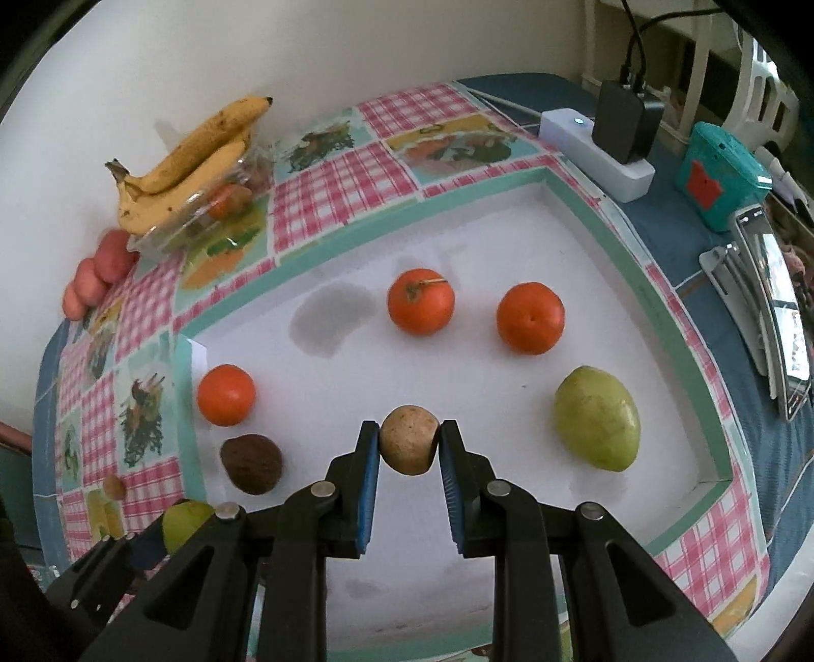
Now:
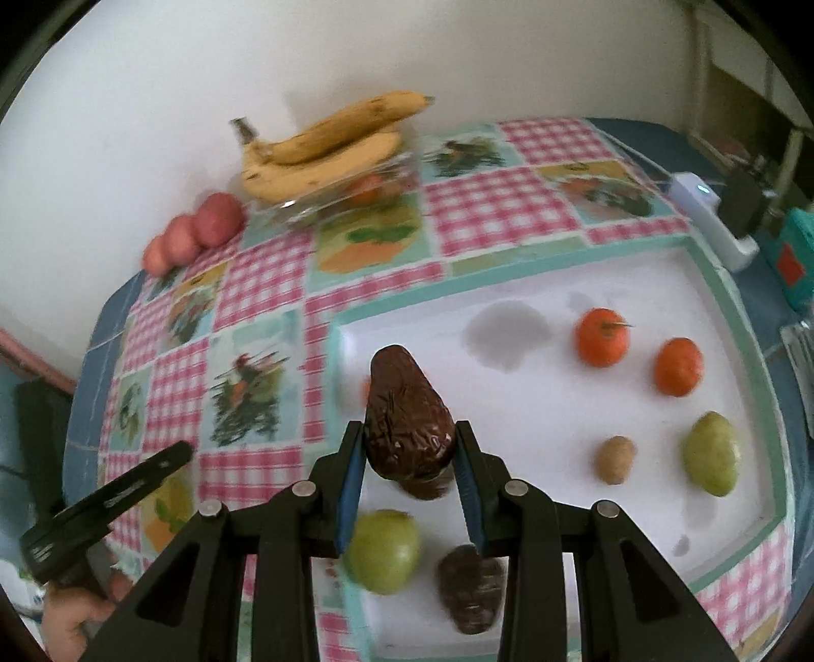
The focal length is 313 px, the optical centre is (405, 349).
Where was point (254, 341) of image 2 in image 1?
[142, 366]
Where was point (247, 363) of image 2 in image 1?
[139, 387]
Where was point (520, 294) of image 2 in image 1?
[344, 273]
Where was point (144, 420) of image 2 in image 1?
[81, 457]
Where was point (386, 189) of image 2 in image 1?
[234, 198]
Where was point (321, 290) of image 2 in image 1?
[184, 308]
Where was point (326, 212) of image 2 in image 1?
[191, 231]
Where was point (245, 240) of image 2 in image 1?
[138, 270]
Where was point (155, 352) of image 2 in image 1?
[80, 392]
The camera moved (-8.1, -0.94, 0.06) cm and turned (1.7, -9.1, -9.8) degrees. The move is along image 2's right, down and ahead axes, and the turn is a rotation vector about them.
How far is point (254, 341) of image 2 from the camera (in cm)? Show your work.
Match in image 1: (142, 366)
Lens distortion: too large to triangulate
Depth by eye ≈ 26.3 cm
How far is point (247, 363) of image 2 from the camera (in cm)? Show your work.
Match in image 1: (139, 387)
Lens distortion: too large to triangulate
Depth by eye ≈ 25.6 cm
